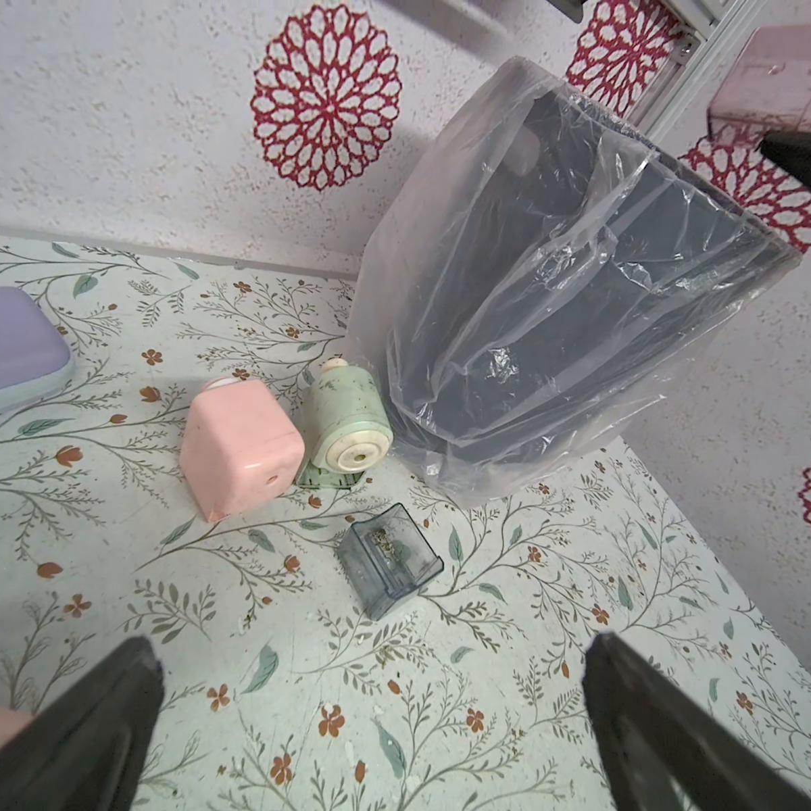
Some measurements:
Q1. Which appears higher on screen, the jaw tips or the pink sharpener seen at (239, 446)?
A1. The pink sharpener seen at (239, 446)

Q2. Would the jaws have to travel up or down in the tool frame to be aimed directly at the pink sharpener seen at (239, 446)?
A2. Down

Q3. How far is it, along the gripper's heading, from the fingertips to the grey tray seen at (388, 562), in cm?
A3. 19.6 centimetres

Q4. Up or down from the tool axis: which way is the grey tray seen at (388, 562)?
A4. Down

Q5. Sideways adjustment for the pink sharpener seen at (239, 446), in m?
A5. Left: 0.085 metres

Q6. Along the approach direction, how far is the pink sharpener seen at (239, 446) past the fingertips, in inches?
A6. 6.5 inches

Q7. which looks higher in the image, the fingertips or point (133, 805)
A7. The fingertips

